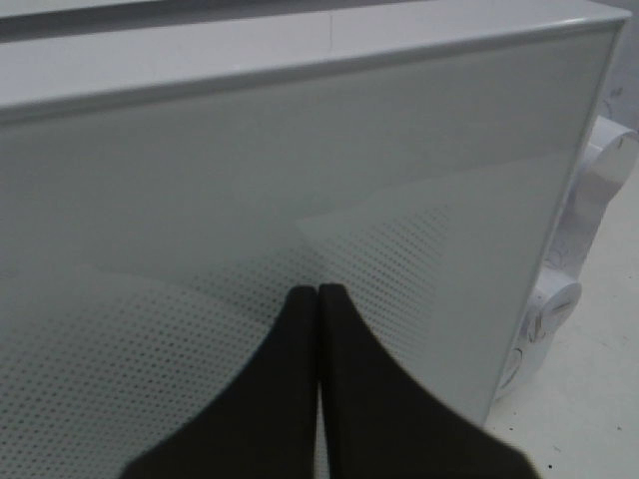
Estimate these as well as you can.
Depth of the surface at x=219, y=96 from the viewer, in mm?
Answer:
92 millimetres
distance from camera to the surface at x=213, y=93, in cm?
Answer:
9 centimetres
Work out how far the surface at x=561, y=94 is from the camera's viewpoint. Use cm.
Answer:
13 centimetres
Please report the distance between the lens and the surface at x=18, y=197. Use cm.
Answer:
8 centimetres
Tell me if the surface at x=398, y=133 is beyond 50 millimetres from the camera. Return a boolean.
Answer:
true
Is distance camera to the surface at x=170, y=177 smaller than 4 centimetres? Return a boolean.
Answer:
false
